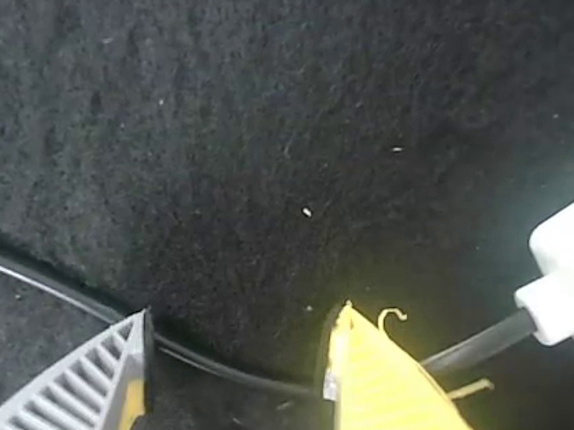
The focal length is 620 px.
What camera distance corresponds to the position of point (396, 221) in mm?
127

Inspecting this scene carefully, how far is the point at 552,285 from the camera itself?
0.119 m

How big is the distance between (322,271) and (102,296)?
0.044 meters

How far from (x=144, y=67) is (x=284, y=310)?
5.5 centimetres

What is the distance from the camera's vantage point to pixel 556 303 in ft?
0.387

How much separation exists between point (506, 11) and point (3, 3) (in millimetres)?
92

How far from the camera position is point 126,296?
12.1 centimetres

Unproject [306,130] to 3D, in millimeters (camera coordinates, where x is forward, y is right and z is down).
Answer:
(121, 4, -16)

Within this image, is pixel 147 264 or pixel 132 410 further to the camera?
pixel 147 264

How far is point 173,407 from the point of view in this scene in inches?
4.99

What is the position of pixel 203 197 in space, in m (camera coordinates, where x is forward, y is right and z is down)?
(0.120, -0.016, -0.003)

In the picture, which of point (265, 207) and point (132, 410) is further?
point (265, 207)

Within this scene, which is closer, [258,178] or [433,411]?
[433,411]

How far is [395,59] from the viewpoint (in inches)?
4.77

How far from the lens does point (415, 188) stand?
0.126 m

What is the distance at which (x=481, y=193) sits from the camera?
0.128 m

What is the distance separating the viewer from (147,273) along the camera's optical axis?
0.396ft

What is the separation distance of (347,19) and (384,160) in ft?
0.089

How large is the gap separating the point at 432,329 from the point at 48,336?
78 millimetres

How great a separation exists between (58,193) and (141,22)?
35 millimetres

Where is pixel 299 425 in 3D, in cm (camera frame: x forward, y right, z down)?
(13.1, 0.3, 4.4)
